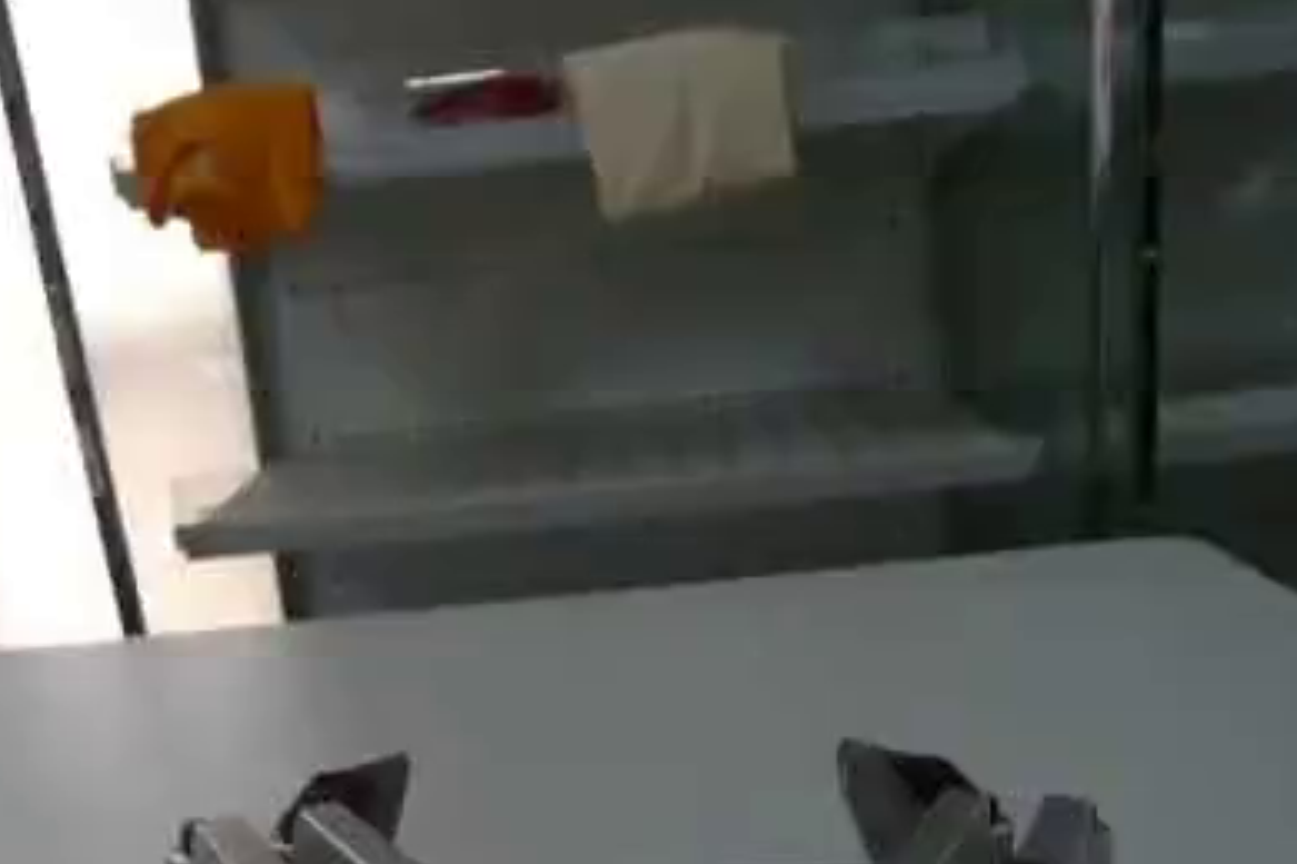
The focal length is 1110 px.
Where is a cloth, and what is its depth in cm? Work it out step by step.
Location: (681, 95)
Edge pixels: (584, 138), (784, 98)
Apparent size = sqrt((784 - 584)**2 + (138 - 98)**2) = 204 px
Actual size ~ 19.3 cm
Depth = focal length * actual size / apparent size = 1110 * 19.3 / 204 = 105.0 cm
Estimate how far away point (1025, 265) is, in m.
1.144
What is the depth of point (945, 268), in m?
1.403
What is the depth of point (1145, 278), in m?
0.976
